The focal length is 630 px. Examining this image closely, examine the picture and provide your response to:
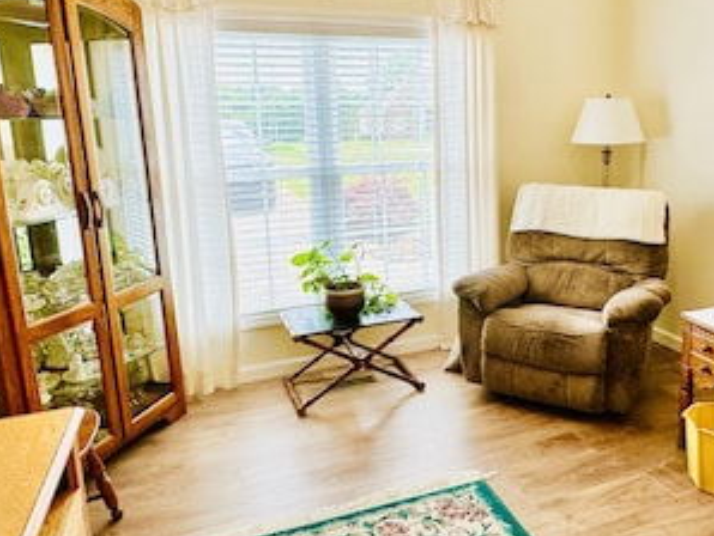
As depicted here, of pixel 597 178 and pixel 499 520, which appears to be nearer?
pixel 499 520

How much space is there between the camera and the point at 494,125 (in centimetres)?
361

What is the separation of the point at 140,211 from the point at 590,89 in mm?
2751

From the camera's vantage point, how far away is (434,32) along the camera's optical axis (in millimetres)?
3419

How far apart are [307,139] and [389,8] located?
84cm

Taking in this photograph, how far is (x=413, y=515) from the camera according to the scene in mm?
2276

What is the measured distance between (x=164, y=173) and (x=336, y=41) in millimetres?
1118

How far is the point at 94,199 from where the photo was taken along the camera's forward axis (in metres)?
2.62

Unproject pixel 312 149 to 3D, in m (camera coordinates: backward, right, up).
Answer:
(-3.44, -0.21, 0.65)

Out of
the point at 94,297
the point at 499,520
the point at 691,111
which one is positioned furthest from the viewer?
the point at 691,111

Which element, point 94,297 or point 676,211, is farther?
point 676,211

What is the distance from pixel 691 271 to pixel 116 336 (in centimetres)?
299

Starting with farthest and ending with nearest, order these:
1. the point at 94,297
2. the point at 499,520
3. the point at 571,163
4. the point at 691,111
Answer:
the point at 571,163 → the point at 691,111 → the point at 94,297 → the point at 499,520

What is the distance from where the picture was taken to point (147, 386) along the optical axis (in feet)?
10.5

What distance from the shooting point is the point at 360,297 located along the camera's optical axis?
9.97ft

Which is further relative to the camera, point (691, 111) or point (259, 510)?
point (691, 111)

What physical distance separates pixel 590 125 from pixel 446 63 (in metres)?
0.89

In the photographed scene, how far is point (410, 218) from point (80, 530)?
2413 mm

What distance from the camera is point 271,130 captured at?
3361 millimetres

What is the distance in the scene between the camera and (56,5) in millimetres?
2414

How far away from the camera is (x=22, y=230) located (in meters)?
2.46

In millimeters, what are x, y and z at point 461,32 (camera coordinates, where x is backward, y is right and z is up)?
(-3423, 608, 1338)

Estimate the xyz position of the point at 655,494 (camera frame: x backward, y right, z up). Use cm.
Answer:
(-226, 113, -84)
